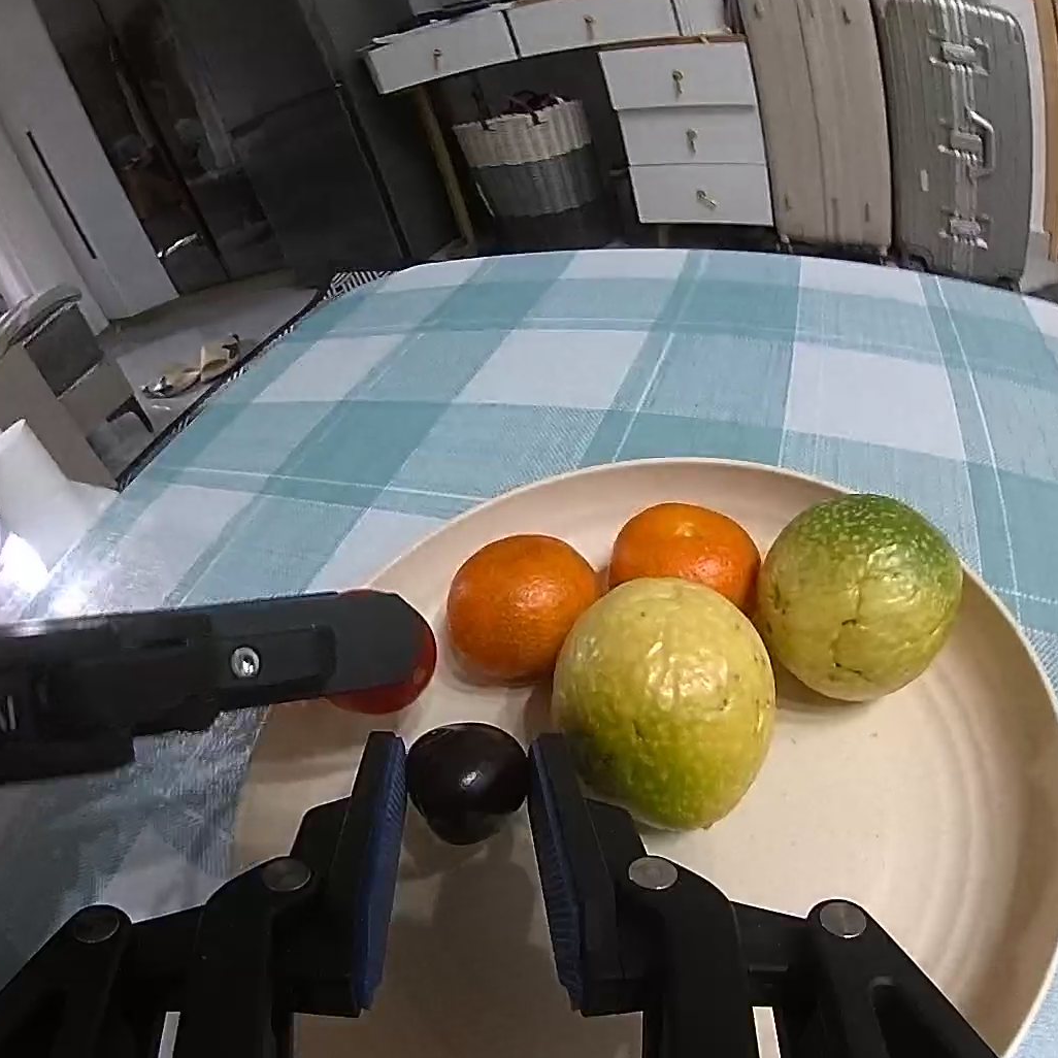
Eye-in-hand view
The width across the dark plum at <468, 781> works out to 2.3 centimetres.
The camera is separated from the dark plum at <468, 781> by 11.6 centimetres.
